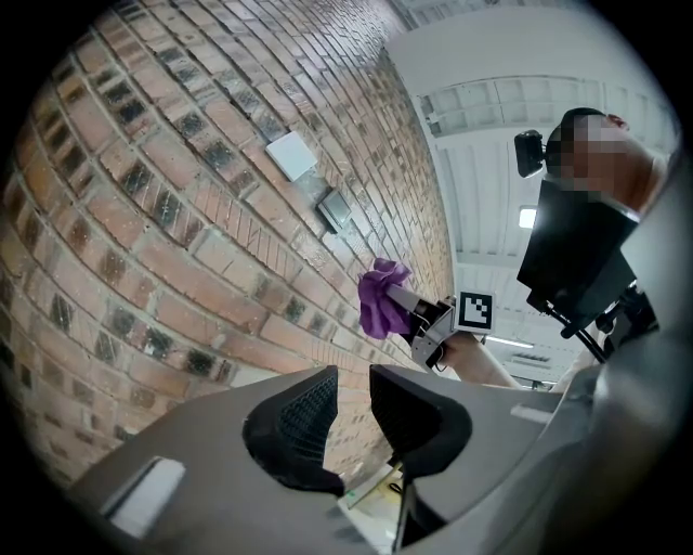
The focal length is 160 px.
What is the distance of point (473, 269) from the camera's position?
1.958 metres

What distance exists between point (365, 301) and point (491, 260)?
2.280m

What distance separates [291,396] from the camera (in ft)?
0.215

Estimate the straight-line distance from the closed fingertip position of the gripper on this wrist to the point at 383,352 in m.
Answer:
0.654

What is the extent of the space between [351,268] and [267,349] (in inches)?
11.69

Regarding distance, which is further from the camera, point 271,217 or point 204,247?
point 271,217

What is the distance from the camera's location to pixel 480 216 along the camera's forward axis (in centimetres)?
140.8

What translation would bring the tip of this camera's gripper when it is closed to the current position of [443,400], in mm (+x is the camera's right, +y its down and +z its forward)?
(32, -1, -56)

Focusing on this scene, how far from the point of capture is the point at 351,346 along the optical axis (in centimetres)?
50.6

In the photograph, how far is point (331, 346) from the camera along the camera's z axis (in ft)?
1.453

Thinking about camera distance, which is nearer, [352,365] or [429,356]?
[429,356]

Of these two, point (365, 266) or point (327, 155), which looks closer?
point (327, 155)

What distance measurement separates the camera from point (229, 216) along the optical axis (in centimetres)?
23.2

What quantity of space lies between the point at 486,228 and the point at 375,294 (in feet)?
6.502

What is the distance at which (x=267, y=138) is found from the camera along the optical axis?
0.811 feet

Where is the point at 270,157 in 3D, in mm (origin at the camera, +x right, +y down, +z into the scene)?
(-153, -235, 260)

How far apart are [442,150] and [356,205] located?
1401 mm

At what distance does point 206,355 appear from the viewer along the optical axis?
0.220 m

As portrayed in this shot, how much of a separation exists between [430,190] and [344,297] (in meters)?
0.944

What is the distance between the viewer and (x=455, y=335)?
21.4 centimetres

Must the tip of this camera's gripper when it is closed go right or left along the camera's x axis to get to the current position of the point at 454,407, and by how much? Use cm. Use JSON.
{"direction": "right", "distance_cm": 3.4}

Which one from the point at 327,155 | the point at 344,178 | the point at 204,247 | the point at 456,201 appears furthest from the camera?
the point at 456,201

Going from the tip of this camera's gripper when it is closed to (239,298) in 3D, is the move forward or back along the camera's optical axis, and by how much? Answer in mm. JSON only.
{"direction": "forward", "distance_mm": 152}

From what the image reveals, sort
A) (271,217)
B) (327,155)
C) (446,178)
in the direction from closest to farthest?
(271,217) → (327,155) → (446,178)

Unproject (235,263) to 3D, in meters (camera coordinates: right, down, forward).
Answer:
(-0.196, -0.023, 0.251)

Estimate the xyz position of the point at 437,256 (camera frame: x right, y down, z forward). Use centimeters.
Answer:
(68.4, -16.1, 115.2)

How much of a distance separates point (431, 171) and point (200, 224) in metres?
1.248
